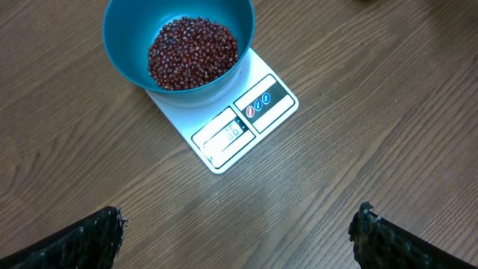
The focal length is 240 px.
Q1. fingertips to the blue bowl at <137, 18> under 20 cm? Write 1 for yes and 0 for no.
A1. 0

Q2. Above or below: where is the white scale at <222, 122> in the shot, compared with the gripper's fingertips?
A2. above

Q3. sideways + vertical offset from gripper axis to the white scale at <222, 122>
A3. left by 23 mm, down by 55 mm

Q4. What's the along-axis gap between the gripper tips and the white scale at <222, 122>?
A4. 229 mm

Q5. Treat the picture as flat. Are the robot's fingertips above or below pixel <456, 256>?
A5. above

